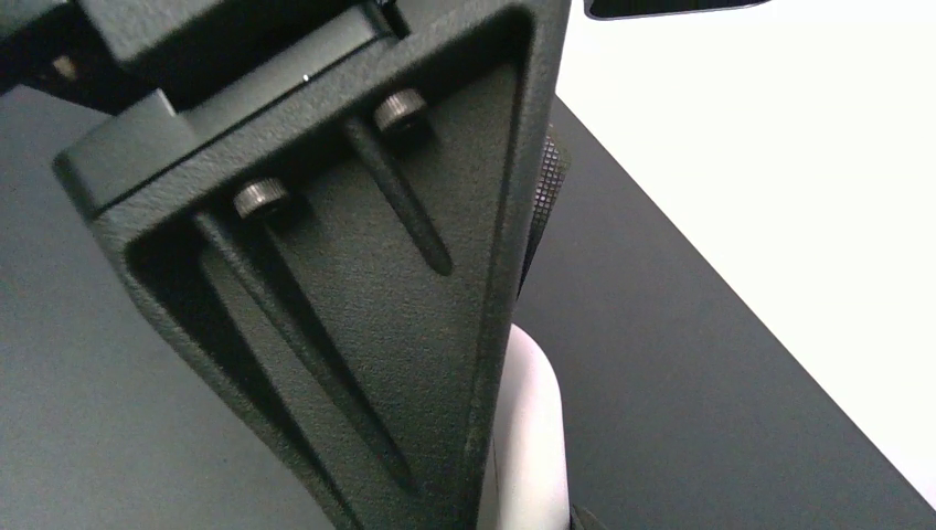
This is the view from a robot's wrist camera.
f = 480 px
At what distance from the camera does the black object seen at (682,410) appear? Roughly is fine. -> It's roughly 19 in from the lens.
